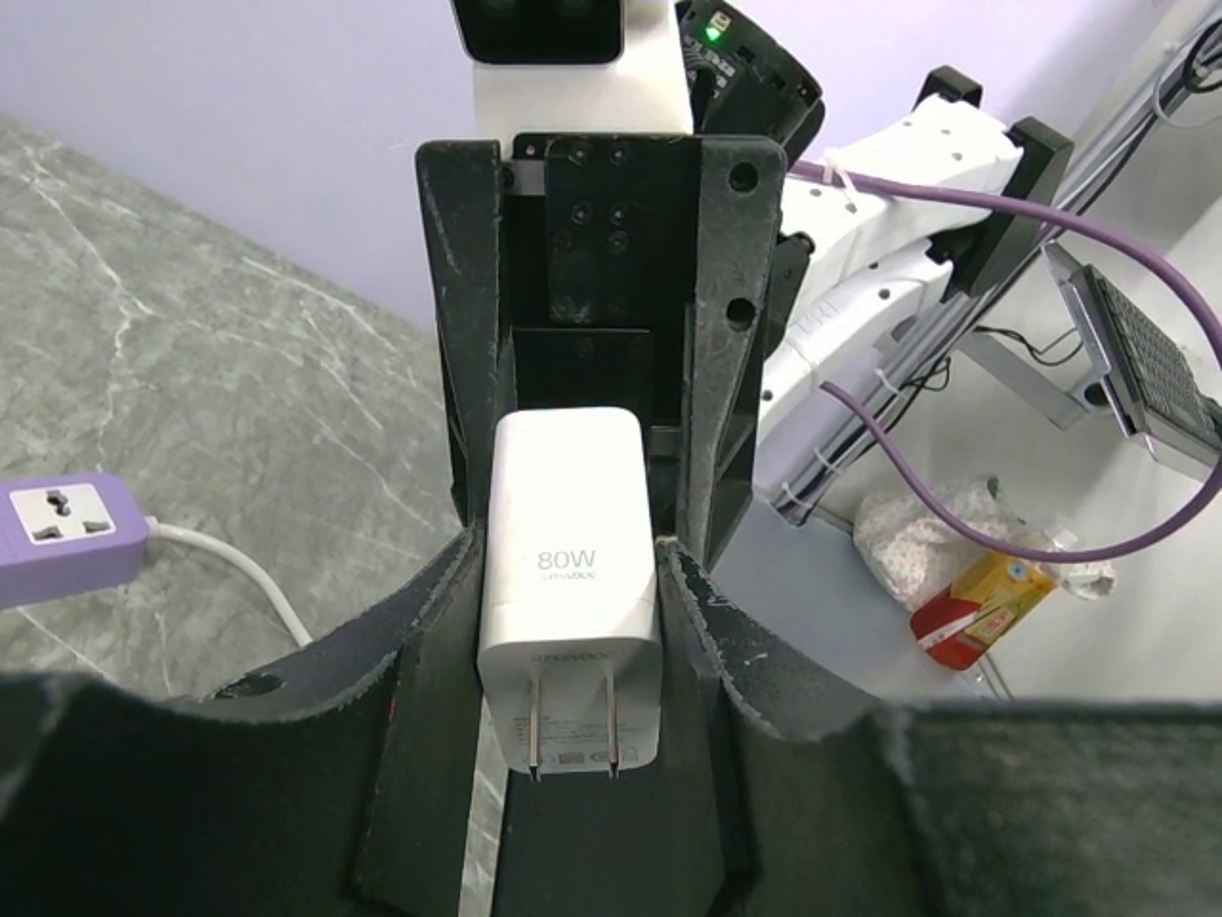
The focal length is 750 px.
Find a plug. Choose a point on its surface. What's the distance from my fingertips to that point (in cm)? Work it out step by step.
Where the fingertips would meet: at (578, 552), depth ≈ 14.9 cm
Plug: at (569, 639), depth ≈ 11.8 cm
Forward = object depth - fingertip depth = 11.8 - 14.9 = -3.1 cm
Right of the fingertips ≈ 0.0 cm
Down from the fingertips ≈ 1.0 cm
Distance = √(forward² + right² + down²) = √((-3.1)² + 0.0² + 1.0²) = 3.3 cm
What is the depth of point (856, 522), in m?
0.90
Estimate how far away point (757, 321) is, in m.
0.18
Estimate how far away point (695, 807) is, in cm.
8.7
